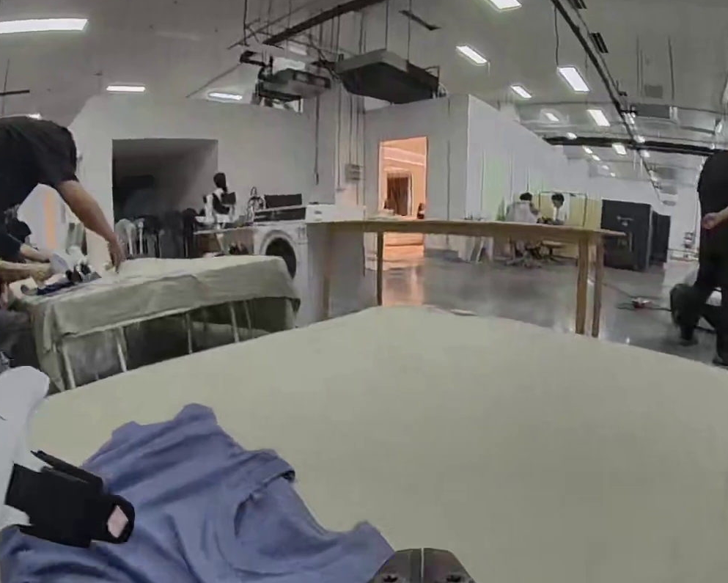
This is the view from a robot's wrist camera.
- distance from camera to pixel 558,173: 7.43 metres.
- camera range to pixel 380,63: 6.11 metres.
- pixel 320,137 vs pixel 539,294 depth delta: 3.44 metres.
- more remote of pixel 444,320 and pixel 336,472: Pixel 444,320.
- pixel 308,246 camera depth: 2.66 metres.
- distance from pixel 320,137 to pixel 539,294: 5.48 metres.
